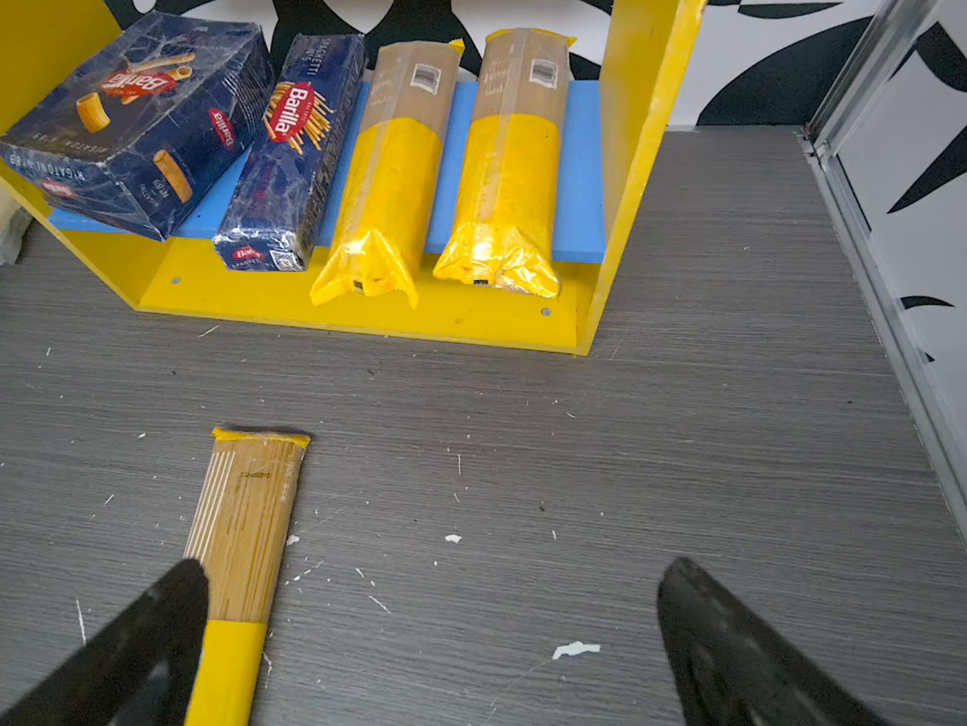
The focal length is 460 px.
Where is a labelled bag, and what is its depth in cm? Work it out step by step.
Location: (386, 205)
Endpoints: (350, 165), (437, 181)
Size in pixels = √((437 − 350)² + (181 − 165)²) = 88 px
Real size ≈ 6.7 cm
Depth = focal length × real size / size in pixels = 460 × 6.7 / 88 = 35.0 cm
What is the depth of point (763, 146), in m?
0.570
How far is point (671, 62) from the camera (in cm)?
22.0
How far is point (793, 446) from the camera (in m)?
0.390
